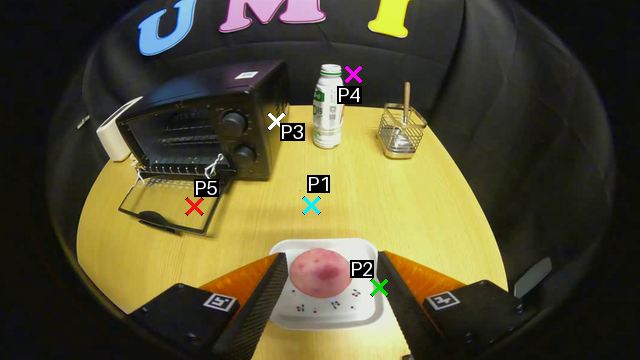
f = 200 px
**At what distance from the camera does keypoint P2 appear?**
Approximately 22.1 cm

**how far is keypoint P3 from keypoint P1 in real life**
Approximately 19.0 cm

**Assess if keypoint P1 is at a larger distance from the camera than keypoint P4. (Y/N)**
N

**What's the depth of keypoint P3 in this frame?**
Approximately 35.2 cm

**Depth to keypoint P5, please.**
Approximately 31.2 cm

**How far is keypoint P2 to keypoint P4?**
Approximately 72.6 cm

